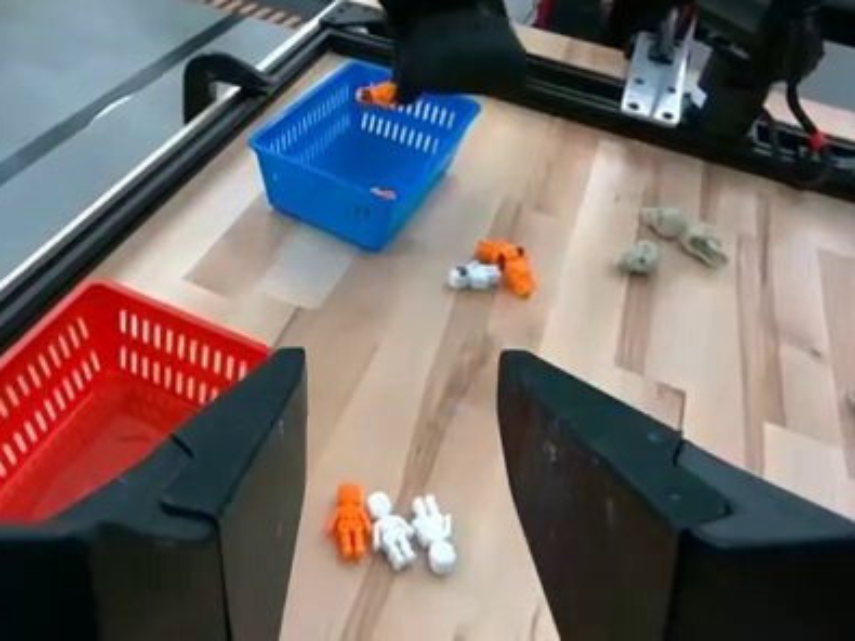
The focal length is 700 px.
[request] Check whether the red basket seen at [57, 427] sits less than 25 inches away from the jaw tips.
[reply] yes
